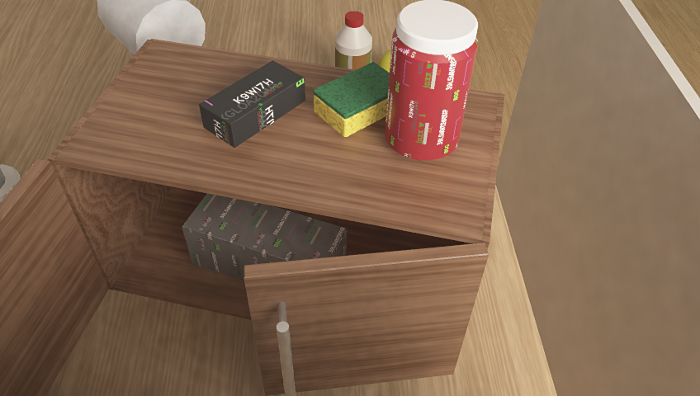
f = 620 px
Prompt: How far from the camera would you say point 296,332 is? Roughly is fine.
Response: Maybe 0.60m.

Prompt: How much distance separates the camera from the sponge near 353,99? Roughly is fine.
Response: Around 0.64m.

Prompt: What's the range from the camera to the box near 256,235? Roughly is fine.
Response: 0.74m.

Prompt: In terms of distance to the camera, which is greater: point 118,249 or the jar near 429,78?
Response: That's point 118,249.

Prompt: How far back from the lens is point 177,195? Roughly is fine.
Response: About 0.89m.

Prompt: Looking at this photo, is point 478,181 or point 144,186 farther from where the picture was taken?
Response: I think point 144,186.

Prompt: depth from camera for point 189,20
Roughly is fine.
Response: About 0.87m from the camera.

